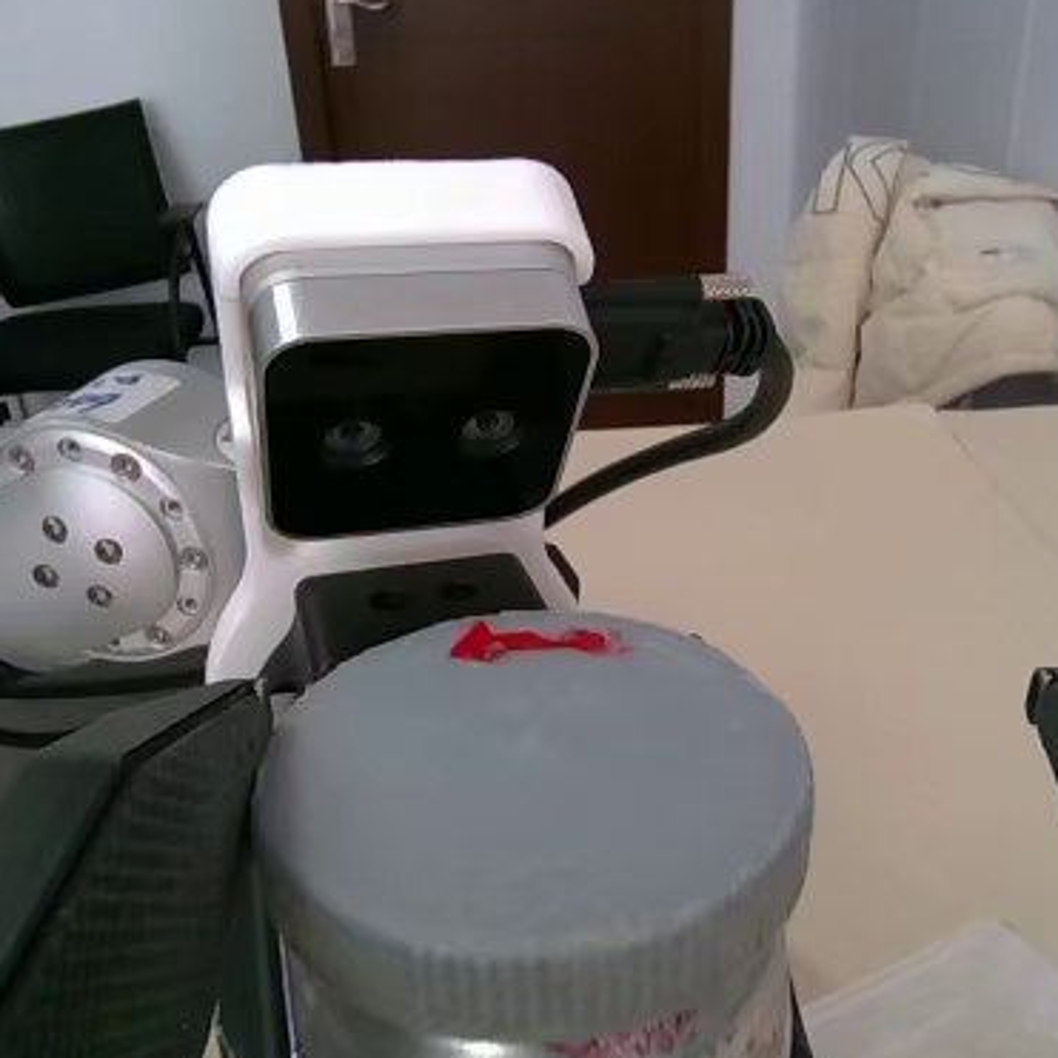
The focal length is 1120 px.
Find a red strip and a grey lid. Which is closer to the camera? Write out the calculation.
Red strip: at (483, 648), depth ~ 11.4 cm
Grey lid: at (526, 848), depth ~ 8.4 cm
Compare the depths: 8.4 < 11.4
Closer: grey lid
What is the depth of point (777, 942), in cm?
9.0
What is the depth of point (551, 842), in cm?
8.4
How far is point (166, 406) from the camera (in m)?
0.233
